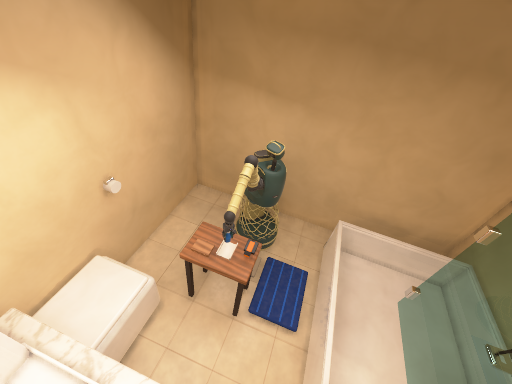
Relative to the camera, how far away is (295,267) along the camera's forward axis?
9.188 feet

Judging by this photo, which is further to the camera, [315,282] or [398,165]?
[315,282]

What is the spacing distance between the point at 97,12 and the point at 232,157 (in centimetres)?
198.7

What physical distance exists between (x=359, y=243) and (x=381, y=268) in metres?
0.44

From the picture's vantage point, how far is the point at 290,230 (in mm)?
3313

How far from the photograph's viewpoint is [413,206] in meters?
2.77

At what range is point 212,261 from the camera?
6.245 ft

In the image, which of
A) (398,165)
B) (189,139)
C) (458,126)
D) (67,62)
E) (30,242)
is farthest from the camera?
(189,139)

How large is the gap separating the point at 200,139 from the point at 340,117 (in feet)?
5.98

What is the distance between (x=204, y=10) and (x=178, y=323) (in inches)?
119.29

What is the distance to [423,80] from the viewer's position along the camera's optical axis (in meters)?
2.03

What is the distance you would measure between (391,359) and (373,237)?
1169 millimetres

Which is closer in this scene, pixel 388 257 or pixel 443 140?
pixel 443 140

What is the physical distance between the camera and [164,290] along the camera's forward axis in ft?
8.07

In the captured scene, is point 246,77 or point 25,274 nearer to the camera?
point 25,274

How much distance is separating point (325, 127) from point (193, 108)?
1.62 metres

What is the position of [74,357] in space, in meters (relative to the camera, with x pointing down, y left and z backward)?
(0.902, 0.989, -1.274)

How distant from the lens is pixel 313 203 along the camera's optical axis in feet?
10.62

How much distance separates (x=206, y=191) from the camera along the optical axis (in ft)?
12.01

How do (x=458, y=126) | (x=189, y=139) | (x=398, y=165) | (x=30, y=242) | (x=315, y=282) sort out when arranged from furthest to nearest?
(x=189, y=139), (x=315, y=282), (x=398, y=165), (x=458, y=126), (x=30, y=242)

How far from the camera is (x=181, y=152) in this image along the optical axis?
3.00 m

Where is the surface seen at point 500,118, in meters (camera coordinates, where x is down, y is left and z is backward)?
(-0.631, -2.099, -2.008)

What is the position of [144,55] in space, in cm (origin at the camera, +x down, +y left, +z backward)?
(-112.8, 92.1, -193.2)
